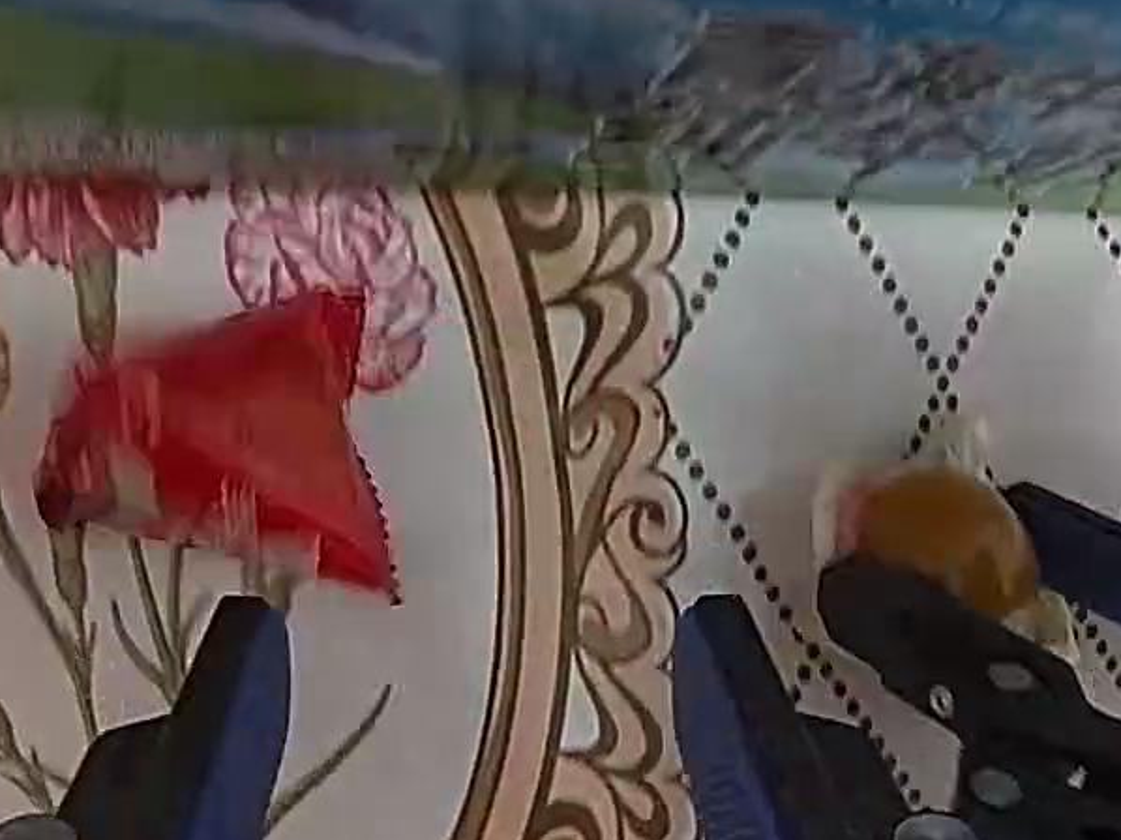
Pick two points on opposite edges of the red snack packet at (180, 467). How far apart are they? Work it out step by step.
True size ≈ 5.8 cm
Edge pixels: (37, 485), (357, 445)
Size in pixels = sqrt((357 - 37)^2 + (485 - 445)^2) = 322 px
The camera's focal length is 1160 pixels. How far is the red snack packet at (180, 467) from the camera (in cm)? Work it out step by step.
Depth = focal length * true size / size in pixels = 1160 * 5.8 / 322 = 20.9 cm
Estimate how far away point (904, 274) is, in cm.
21.9
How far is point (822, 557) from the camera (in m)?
0.209
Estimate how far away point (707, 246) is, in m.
0.214
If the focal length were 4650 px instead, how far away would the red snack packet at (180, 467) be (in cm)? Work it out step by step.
Depth = focal length * true size / size in pixels = 4650 * 5.8 / 322 = 83.8 cm
